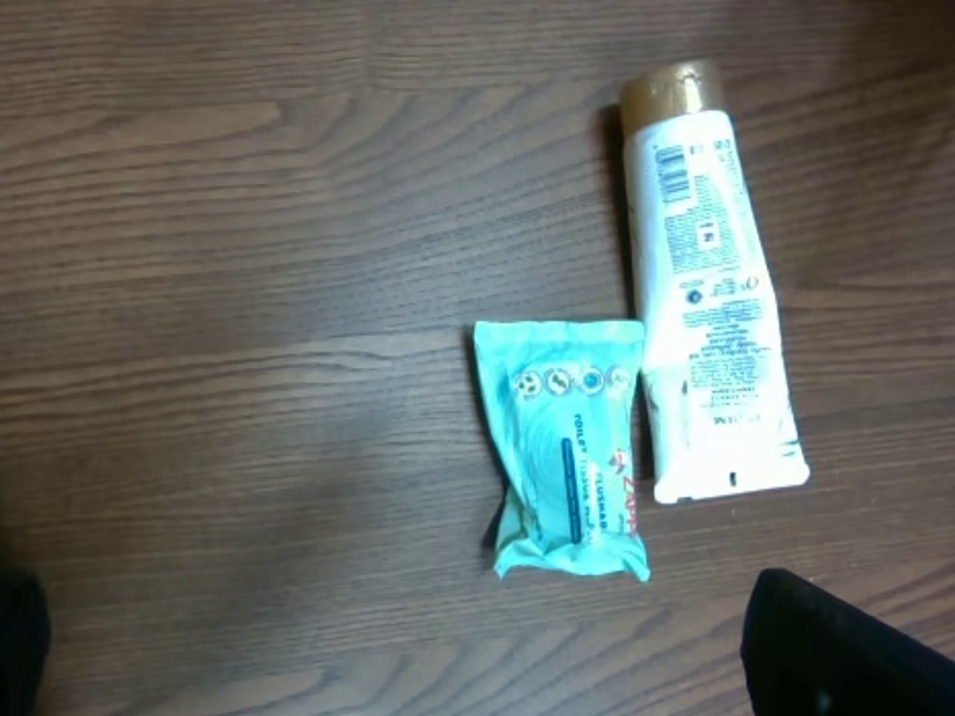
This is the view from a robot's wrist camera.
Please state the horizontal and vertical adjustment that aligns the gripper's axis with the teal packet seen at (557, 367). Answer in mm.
Right by 83 mm, then down by 69 mm.
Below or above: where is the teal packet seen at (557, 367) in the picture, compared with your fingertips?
Above.
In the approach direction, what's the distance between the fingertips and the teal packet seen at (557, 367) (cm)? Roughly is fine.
Roughly 22 cm.
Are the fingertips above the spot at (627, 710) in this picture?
Yes.
